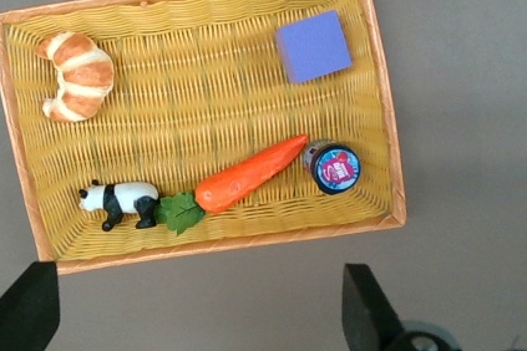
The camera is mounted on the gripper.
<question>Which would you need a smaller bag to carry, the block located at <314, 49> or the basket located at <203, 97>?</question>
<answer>the block</answer>
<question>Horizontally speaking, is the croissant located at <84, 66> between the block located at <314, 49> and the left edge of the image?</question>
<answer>yes</answer>
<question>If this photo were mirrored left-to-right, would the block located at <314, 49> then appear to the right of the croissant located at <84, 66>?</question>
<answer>no</answer>
